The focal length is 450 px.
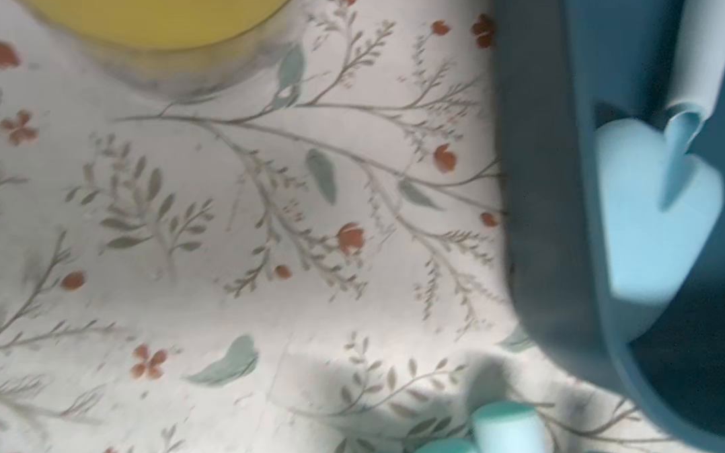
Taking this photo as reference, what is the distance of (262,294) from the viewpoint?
0.173 m

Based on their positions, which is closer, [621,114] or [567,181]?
[567,181]

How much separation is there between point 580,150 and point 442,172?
0.067 metres

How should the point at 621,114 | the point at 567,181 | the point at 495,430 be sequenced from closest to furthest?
1. the point at 567,181
2. the point at 495,430
3. the point at 621,114

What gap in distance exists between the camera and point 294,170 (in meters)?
0.181

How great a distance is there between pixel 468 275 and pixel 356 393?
0.065 m

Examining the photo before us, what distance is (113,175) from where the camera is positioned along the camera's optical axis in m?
0.164

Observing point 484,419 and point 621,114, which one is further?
point 621,114

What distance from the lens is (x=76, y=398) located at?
0.153 meters

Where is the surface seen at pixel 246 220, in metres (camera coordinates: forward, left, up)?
(0.174, 0.046, 0.002)

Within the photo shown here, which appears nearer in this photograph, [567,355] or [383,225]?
[567,355]

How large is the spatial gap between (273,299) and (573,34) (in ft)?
0.427

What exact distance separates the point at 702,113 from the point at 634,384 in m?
0.130

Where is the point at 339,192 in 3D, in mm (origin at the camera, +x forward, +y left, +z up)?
(184, 10, 13)

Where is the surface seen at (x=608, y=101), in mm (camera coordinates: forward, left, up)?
(218, -113, 54)

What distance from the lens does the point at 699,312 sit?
8.50 inches

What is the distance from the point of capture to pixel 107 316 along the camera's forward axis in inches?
6.24

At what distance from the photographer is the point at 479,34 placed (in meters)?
0.208

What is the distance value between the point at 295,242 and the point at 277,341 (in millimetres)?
36

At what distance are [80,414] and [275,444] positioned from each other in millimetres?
70

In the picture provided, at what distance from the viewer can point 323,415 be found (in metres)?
0.173

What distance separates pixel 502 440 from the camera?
0.166m

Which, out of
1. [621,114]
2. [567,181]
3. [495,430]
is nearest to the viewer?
[567,181]
